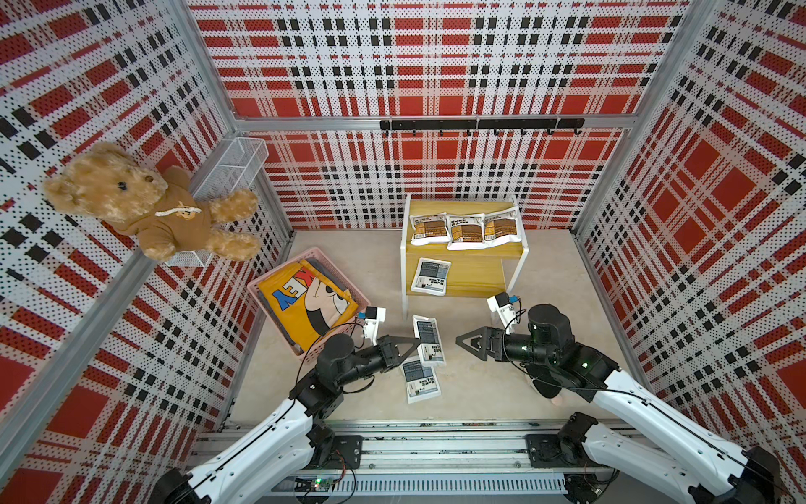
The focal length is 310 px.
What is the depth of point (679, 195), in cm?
79.9
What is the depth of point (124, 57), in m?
0.596
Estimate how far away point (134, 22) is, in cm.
61.9
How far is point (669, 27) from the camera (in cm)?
75.8
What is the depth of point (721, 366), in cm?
68.9
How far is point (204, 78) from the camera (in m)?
0.798
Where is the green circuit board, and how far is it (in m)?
(320, 484), 0.702 m
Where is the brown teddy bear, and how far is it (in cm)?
(102, 180), 48.9 cm
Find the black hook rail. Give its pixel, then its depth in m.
(467, 124), 0.914 m
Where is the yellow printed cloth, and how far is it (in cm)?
(310, 303), 94.9 cm
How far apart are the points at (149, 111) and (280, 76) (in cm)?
32.2
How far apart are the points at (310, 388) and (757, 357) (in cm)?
88.8
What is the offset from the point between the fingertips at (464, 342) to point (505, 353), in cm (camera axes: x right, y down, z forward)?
7.4, 0.0, -7.6
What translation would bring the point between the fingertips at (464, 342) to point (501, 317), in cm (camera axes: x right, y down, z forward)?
7.3, -6.8, -4.7
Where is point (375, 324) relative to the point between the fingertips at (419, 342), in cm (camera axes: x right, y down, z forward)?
-10.0, -4.6, -2.3
